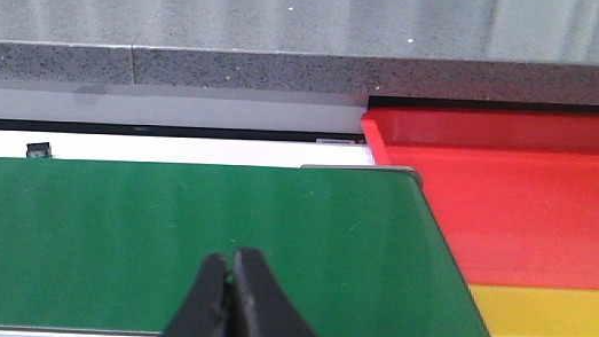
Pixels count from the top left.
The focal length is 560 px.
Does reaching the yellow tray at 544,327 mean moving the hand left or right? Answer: Right
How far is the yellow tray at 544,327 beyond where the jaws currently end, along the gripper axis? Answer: 17.7 cm
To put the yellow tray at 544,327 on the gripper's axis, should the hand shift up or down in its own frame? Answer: Down
